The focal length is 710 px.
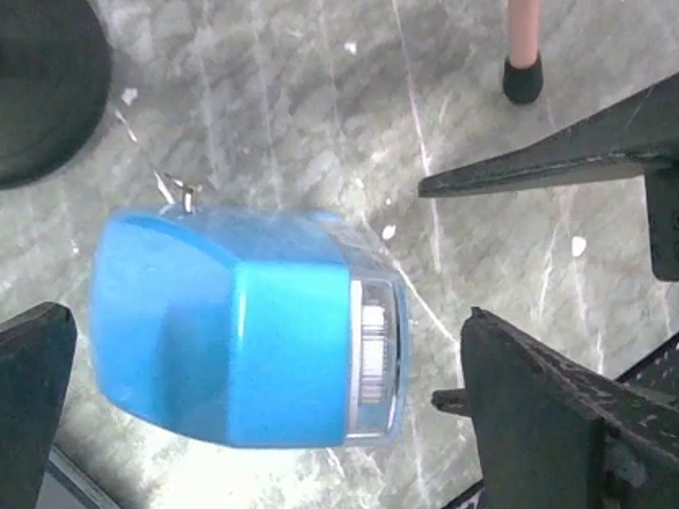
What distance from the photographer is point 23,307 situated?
0.312m

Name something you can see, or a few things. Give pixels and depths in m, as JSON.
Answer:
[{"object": "metronome", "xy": [248, 325], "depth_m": 0.138}]

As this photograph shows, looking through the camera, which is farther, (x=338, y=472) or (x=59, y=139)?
(x=338, y=472)

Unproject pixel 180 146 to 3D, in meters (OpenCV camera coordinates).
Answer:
(-0.076, -0.052, 0.331)

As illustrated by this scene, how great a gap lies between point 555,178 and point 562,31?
0.204 metres

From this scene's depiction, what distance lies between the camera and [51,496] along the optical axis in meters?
0.273

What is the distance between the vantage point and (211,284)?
146 millimetres

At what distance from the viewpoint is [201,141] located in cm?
33.3

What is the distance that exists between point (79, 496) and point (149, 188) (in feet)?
0.452

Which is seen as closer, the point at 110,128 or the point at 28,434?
the point at 28,434

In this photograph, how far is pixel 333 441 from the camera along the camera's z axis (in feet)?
0.476

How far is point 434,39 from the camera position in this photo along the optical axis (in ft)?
1.200

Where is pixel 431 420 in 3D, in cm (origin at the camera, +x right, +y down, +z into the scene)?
(4.6, 8.4, 36.3)

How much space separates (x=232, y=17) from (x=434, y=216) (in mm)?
142

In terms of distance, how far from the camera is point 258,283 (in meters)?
0.139

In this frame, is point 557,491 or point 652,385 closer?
point 557,491

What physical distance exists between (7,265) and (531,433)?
27.1 cm

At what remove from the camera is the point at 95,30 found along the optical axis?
0.310 metres
